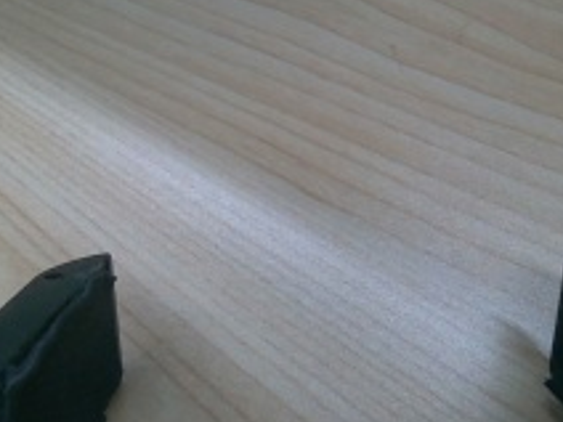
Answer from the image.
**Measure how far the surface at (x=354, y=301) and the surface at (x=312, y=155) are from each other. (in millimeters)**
35 millimeters

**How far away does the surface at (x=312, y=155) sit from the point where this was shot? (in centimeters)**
12.6 centimeters

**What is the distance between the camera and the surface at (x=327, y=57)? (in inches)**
5.6 inches

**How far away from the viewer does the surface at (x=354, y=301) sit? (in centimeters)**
10.8 centimeters

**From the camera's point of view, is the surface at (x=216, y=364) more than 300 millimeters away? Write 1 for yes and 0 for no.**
0

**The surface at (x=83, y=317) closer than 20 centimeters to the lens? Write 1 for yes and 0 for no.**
1

